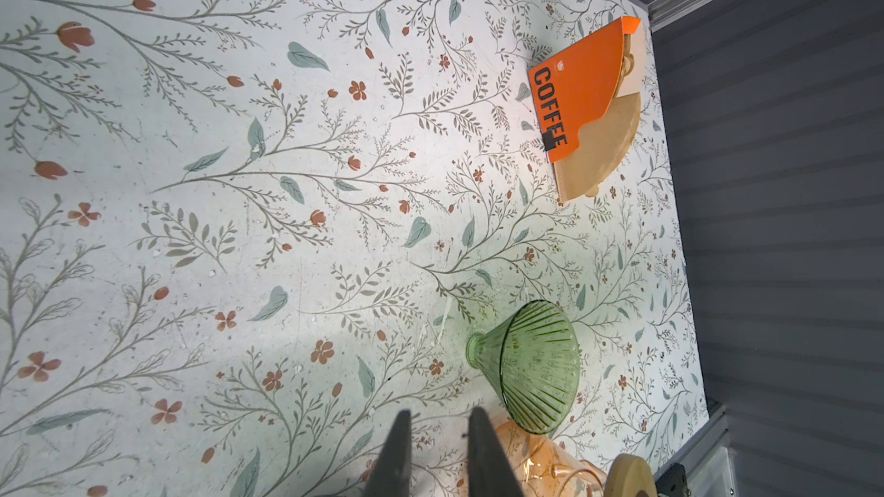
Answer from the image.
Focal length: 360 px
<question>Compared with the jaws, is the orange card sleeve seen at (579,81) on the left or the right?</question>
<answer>It's right for the orange card sleeve seen at (579,81).</answer>
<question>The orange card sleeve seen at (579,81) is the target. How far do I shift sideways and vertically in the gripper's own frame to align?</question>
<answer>The alignment correction needed for the orange card sleeve seen at (579,81) in the end effector's frame is 6.3 in to the right and 1.8 in up.</answer>
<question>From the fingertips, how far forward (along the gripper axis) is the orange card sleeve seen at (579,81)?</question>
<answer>Around 13.9 in to go.</answer>
